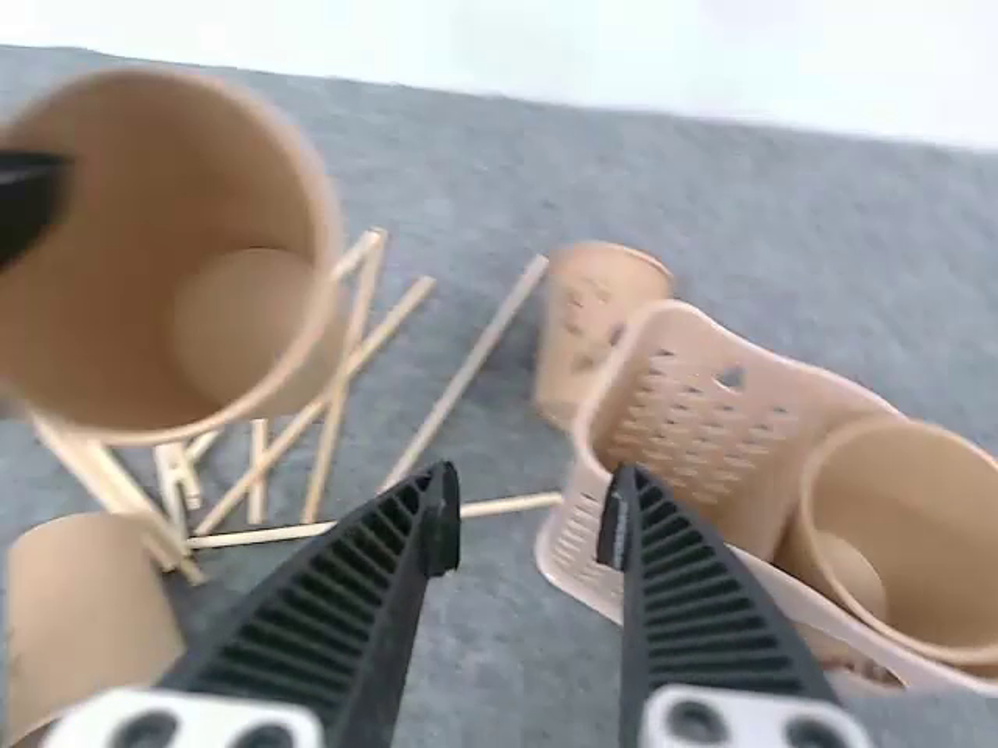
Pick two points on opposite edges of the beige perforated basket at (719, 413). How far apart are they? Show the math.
Physical span: about 8.1 cm
Edges: (580, 409), (782, 530)
Apparent span = sqrt((782 - 580)^2 + (530 - 409)^2) = 235 px
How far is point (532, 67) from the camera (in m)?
0.49
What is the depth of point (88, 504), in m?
0.35
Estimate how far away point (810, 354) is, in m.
0.43
